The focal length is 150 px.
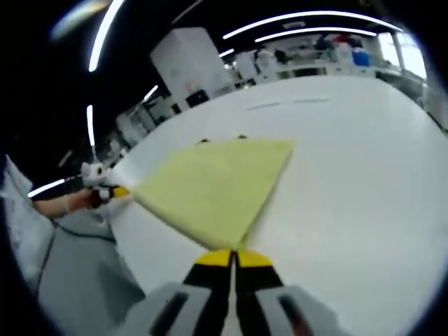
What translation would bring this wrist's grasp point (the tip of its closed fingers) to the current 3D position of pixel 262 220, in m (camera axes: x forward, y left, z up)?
(0.028, -0.023, 0.011)

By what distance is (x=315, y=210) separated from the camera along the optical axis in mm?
136

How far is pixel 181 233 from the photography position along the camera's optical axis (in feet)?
0.617

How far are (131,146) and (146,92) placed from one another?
2.194m

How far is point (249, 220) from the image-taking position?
5.94 inches

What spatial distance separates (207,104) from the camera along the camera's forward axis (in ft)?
3.567

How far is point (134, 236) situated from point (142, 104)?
658.9 cm

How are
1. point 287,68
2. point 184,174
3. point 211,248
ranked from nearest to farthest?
point 211,248 < point 184,174 < point 287,68

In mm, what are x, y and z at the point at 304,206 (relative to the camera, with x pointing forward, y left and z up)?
(146, -81, -28)

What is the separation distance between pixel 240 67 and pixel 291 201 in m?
2.609

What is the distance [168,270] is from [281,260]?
13.6 centimetres

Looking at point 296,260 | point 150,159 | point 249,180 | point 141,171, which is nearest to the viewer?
point 296,260

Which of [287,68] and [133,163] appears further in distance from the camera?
[287,68]

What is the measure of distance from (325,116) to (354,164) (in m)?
0.175

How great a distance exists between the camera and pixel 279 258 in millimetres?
118

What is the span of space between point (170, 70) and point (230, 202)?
3.413 metres

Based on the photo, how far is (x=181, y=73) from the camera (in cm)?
225.9

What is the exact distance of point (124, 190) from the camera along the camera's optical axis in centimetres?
34.4

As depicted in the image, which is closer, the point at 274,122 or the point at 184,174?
the point at 184,174

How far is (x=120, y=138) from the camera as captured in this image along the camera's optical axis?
4441 mm

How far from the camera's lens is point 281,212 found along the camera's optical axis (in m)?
0.154

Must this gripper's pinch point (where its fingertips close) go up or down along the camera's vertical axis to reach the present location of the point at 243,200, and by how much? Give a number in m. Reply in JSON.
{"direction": "up", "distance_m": 0.033}

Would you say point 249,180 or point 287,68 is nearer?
point 249,180

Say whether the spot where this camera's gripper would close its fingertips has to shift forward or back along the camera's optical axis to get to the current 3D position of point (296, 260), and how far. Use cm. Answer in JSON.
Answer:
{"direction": "back", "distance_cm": 1.9}

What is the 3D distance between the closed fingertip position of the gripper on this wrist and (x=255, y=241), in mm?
21

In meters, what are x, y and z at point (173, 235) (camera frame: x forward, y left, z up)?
(0.193, 0.084, -0.080)

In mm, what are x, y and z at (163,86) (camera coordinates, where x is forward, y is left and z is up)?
(2661, 1586, 2247)
